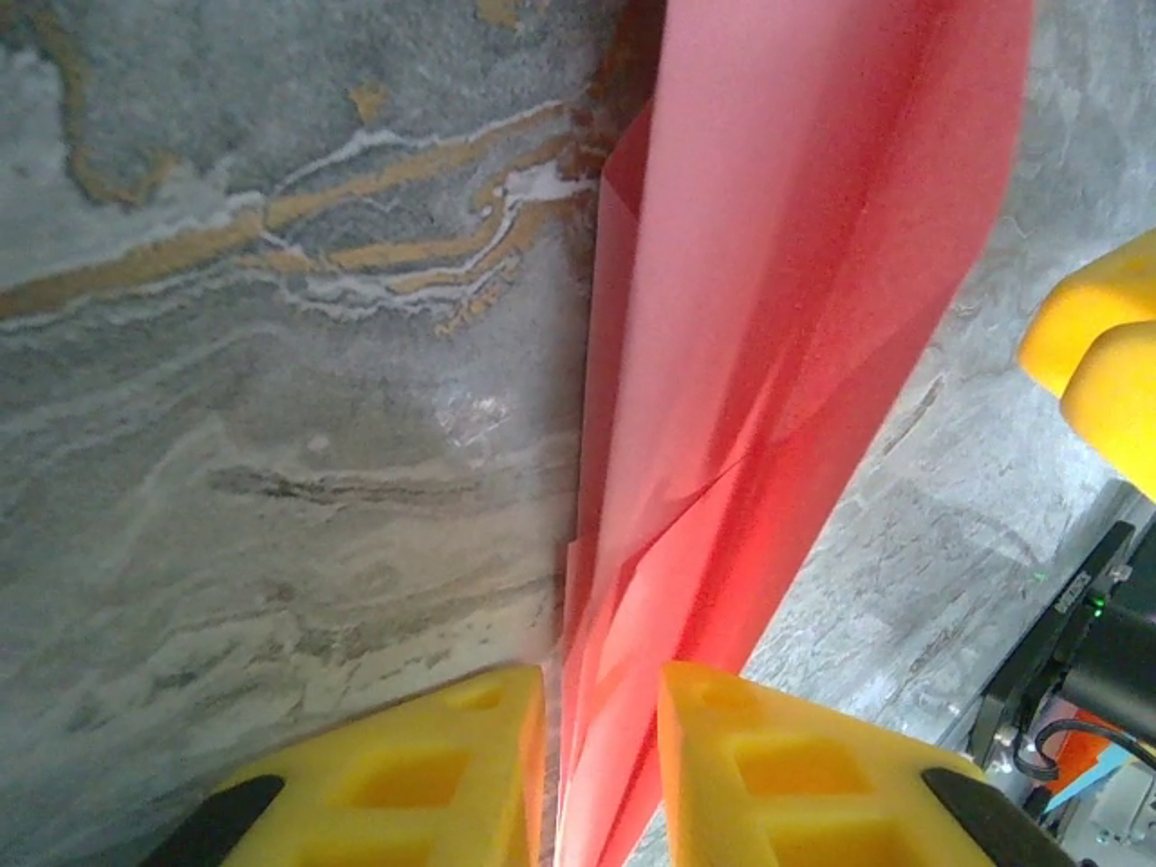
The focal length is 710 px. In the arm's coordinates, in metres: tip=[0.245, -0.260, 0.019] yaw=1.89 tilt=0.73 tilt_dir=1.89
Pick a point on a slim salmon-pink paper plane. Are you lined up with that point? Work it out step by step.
Slim salmon-pink paper plane: at (804, 185)
Going straight down, the gripper lands at: (571, 679)
Gap right in the picture ≈ 0.036 m
Gap up in the picture ≈ 0.062 m
Picture right, in the arm's axes = (cos(yaw), sin(yaw)) = (cos(1.89), sin(1.89)) = (-0.314, 0.949)
Picture up, in the arm's axes = (-sin(yaw), cos(yaw)) = (-0.949, -0.314)
Move = gap right * picture right + gap up * picture up = 0.036 * (-0.314, 0.949) + 0.062 * (-0.949, -0.314) = (-0.070, 0.015) m
Target = tip + move = (0.245, -0.260) + (-0.070, 0.015) = (0.175, -0.245) m
Length of the move = sqrt((-0.070)^2 + 0.015^2) = 0.072 m
Lined up (within 0.02 m)? 0.072 >= 0.02, so no
